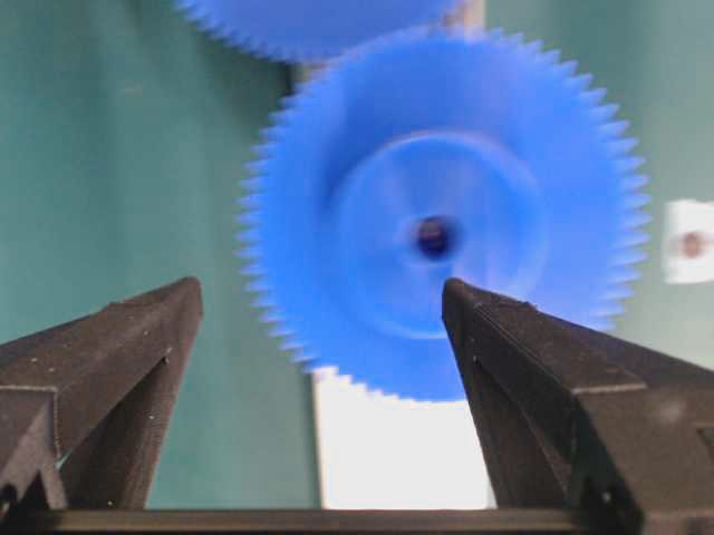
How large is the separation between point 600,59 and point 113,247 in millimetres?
173

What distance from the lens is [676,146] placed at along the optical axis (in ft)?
0.76

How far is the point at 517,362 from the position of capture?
3.79 inches

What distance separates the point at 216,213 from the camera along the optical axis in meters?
0.24

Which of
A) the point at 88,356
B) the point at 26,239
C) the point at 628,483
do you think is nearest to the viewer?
the point at 628,483

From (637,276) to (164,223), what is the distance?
0.533 feet

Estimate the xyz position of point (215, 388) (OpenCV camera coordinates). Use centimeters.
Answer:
(-4.5, 4.4, 25.0)

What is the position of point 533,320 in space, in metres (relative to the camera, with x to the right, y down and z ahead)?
(0.029, 0.009, 0.107)

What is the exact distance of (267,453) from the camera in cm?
25.0

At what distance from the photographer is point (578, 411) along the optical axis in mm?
76

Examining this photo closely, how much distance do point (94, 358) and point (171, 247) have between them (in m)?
0.16

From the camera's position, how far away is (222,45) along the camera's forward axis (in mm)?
228

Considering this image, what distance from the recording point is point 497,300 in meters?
0.12

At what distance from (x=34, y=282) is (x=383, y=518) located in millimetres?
208

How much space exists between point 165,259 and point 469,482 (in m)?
0.13

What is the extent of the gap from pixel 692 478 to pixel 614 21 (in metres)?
0.19

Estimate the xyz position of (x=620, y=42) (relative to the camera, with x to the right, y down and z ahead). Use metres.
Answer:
(0.088, -0.070, 0.225)

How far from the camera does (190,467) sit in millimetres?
253

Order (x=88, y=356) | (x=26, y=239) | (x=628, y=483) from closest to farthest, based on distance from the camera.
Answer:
1. (x=628, y=483)
2. (x=88, y=356)
3. (x=26, y=239)

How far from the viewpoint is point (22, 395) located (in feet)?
0.26

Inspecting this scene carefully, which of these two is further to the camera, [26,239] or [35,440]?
[26,239]

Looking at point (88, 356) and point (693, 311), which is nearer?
point (88, 356)

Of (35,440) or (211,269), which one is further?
(211,269)
